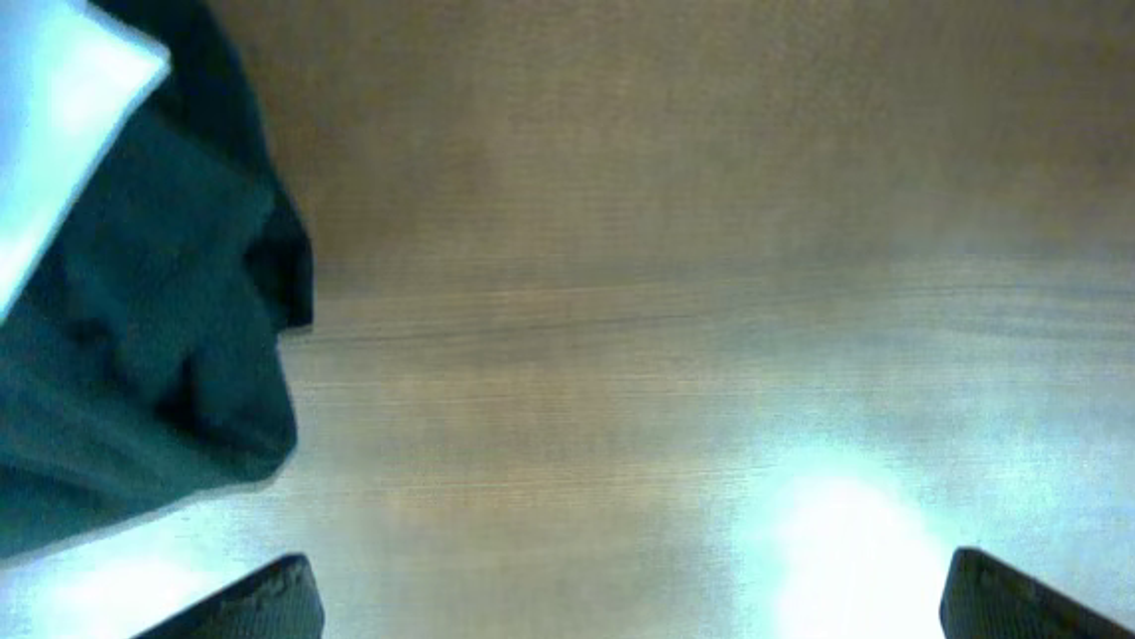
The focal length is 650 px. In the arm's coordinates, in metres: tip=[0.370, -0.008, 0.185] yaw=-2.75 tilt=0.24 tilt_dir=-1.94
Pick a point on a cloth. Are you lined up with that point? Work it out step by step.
Cloth: at (147, 417)
Spot straight below the gripper: (560, 311)
Error right in the picture ≈ -0.110 m
Error up in the picture ≈ -0.001 m
Picture right, in the arm's axes = (cos(yaw), sin(yaw)) = (cos(-2.75), sin(-2.75)) = (-0.924, -0.382)
Picture up, in the arm's axes = (-sin(yaw), cos(yaw)) = (0.382, -0.924)
Move = error right * picture right + error up * picture up = -0.110 * (-0.924, -0.382) + (-0.001) * (0.382, -0.924) = (0.101, 0.043) m
Target = tip + move = (0.370, -0.008) + (0.101, 0.043) = (0.471, 0.035) m
Length of the move = sqrt(0.101^2 + 0.043^2) = 0.110 m
Lined up (within 0.02 m)? 0.110 >= 0.02, so no
